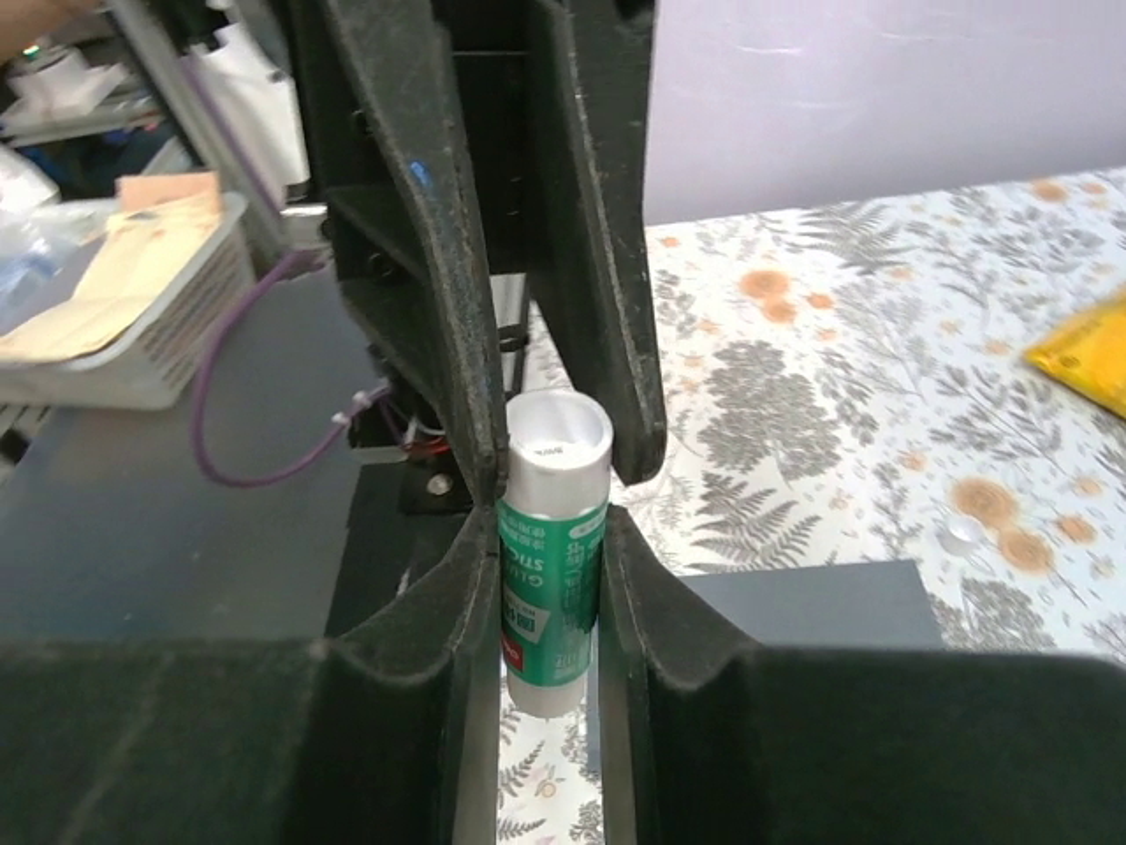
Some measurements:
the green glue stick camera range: 0.11 metres
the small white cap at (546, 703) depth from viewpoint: 0.14 metres
